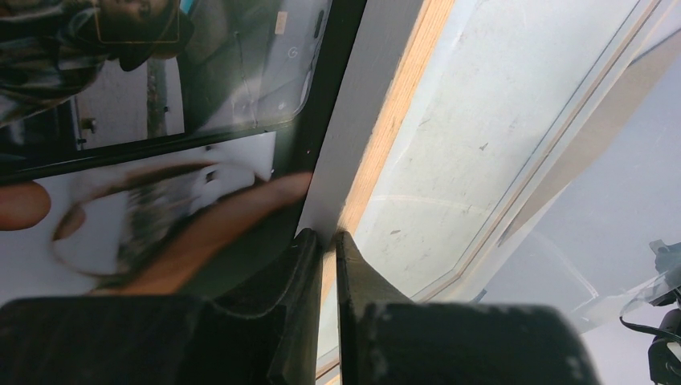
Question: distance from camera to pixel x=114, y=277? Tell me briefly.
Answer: 11 centimeters, roughly.

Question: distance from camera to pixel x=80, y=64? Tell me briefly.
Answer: 7 centimeters, roughly.

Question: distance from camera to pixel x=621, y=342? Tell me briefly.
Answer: 77 centimeters, roughly.

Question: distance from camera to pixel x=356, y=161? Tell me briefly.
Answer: 13 centimeters, roughly.

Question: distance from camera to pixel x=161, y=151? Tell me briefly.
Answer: 9 centimeters, roughly.

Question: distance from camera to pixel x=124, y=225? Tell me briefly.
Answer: 10 centimeters, roughly.

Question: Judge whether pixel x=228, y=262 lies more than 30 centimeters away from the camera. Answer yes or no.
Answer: no

